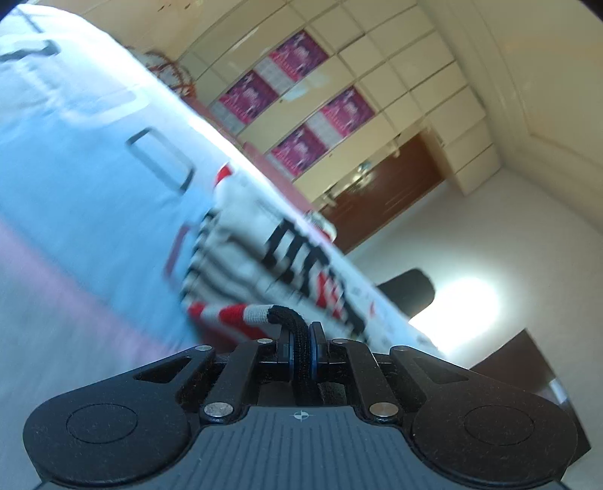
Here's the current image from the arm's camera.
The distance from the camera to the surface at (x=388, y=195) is 146.4in.
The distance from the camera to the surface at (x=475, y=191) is 125.2in.
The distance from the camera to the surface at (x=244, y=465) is 1.9in.
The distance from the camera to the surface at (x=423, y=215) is 143.5in.
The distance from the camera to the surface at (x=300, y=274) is 16.2in.
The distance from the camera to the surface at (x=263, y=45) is 80.0in.
